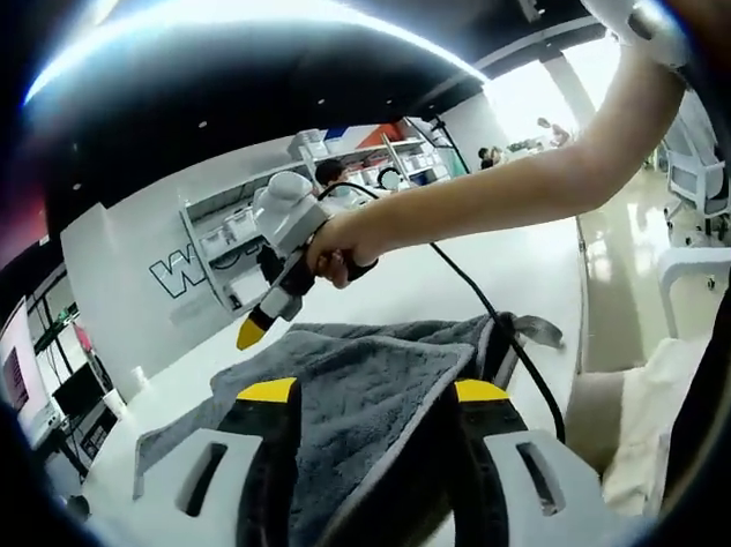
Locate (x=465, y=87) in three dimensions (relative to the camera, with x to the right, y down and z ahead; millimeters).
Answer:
(2174, -4077, 3845)

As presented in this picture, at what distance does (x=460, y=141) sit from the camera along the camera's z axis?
478.2cm

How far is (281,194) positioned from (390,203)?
0.355 ft

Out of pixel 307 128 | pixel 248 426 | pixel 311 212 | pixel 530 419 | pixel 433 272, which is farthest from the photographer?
pixel 307 128

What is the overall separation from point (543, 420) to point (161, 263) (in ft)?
9.931

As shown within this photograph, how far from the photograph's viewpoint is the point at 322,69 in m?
2.097

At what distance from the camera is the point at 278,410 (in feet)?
0.256

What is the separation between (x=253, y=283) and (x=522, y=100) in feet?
19.133

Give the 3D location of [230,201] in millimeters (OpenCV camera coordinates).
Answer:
(-1537, -817, 2389)

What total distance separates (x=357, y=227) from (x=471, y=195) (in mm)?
108

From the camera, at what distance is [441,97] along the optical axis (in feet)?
13.343

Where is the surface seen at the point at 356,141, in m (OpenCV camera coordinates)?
(-0.172, -2.347, 3.898)

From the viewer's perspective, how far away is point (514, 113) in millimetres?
3656

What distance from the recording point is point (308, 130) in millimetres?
2673

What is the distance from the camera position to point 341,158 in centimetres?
305.5

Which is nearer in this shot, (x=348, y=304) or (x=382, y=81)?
(x=348, y=304)

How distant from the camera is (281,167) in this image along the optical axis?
2416 millimetres

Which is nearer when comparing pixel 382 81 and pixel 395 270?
pixel 395 270

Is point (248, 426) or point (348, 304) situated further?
point (348, 304)

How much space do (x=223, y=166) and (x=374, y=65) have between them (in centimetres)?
240.6

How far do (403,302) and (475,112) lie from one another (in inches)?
234.90

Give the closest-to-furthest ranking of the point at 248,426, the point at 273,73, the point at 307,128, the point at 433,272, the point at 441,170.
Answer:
the point at 248,426 < the point at 433,272 < the point at 273,73 < the point at 307,128 < the point at 441,170

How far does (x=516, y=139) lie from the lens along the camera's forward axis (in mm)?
3977
